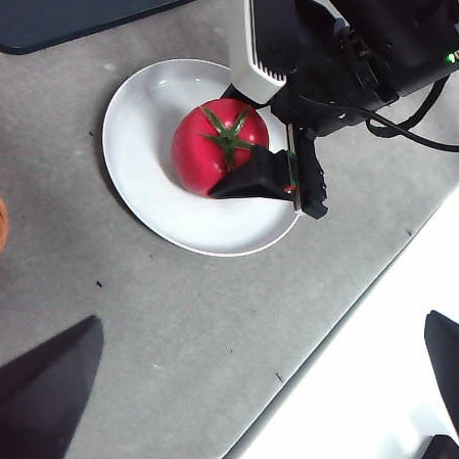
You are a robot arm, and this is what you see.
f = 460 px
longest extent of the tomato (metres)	0.079
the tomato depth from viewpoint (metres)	0.353
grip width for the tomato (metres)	0.055
